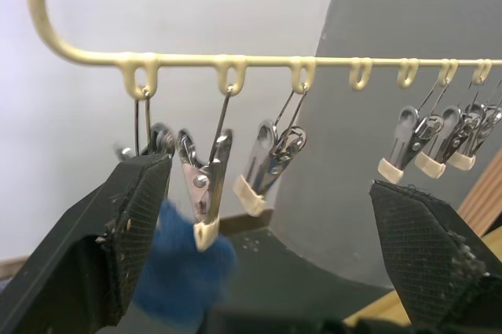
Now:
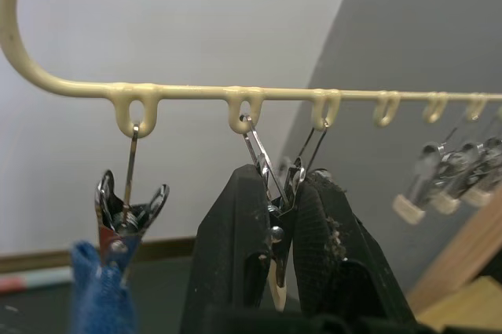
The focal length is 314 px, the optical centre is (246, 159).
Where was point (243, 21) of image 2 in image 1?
[240, 6]
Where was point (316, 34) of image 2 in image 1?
[313, 9]
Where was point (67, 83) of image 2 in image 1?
moved
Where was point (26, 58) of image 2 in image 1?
moved
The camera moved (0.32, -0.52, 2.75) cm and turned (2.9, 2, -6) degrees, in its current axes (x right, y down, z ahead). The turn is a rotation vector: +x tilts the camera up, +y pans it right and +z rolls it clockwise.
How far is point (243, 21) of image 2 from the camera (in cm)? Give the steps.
In image 1: (240, 6)
Lens distortion: small
Without the rotation = (240, 6) rotated by (-2.9, -2, 6) degrees = (244, 25)
Shift in y = 25 - 21 = 4 px, too small to triangulate
Depth by eye ≈ 61.1 cm
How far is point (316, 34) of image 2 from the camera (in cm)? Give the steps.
In image 1: (313, 9)
Lens distortion: small
Without the rotation = (313, 9) rotated by (-2.9, -2, 6) degrees = (314, 36)
Shift in x = 314 - 316 = -2 px, too small to triangulate
Depth by eye ≈ 73.0 cm
